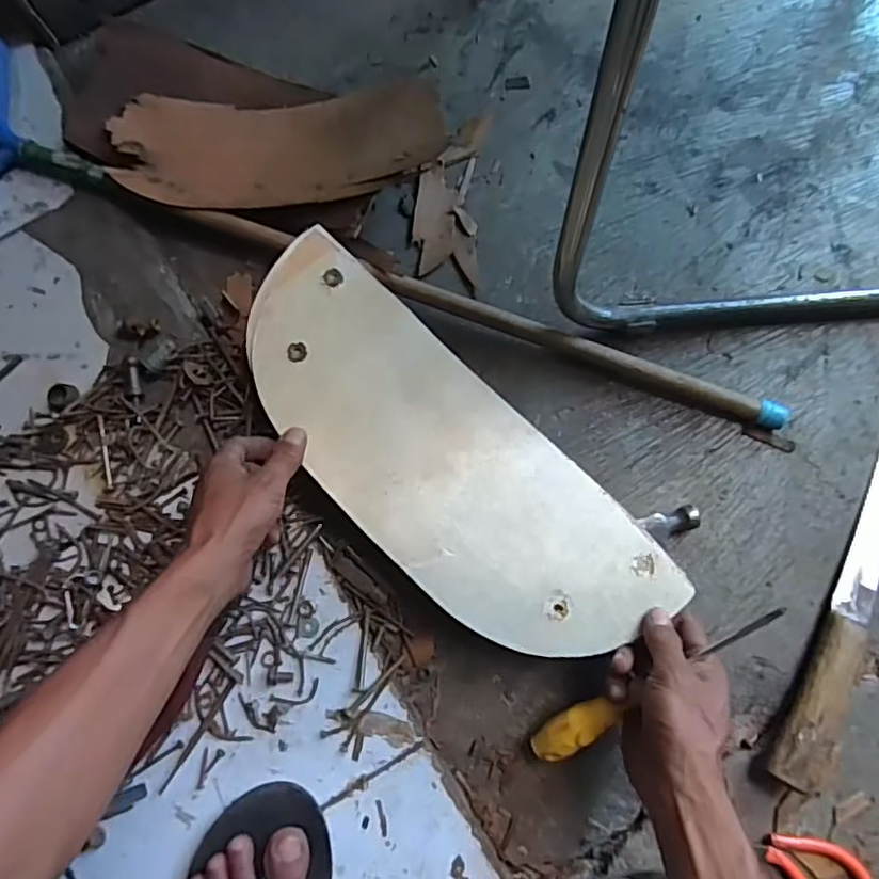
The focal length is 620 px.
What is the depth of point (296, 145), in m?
0.568
